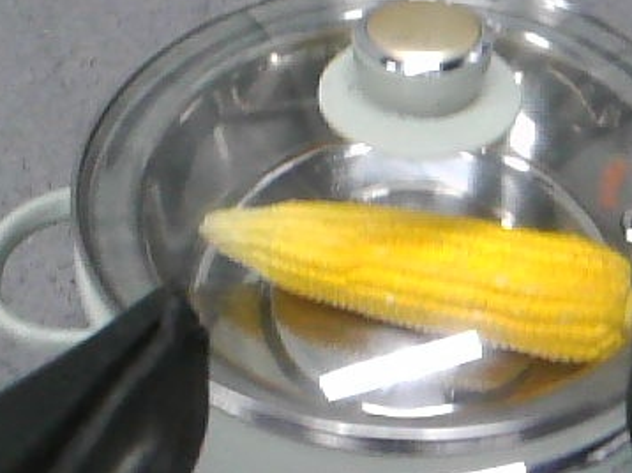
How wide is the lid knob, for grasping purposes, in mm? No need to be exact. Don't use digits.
forty-three millimetres
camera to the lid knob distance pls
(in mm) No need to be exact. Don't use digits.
two hundred seventy-two millimetres
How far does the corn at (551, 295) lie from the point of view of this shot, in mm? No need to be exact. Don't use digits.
three hundred thirty-one millimetres
